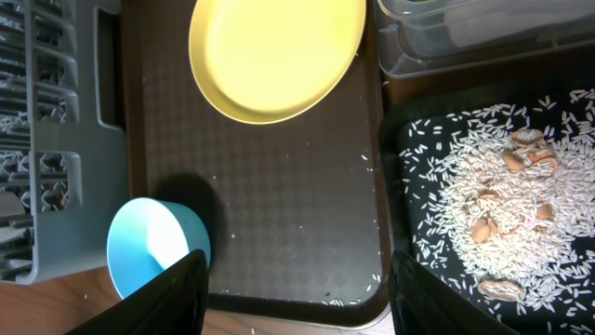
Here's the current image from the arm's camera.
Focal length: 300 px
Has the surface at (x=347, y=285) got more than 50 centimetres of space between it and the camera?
no
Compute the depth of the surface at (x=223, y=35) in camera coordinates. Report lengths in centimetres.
roughly 32.1 centimetres
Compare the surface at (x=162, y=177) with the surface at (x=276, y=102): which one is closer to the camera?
the surface at (x=276, y=102)
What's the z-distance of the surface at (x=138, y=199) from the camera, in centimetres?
roughly 31.9 centimetres
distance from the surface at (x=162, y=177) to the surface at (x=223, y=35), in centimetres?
roughly 17.7 centimetres
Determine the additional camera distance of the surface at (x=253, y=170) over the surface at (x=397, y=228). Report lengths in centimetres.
roughly 6.2 centimetres
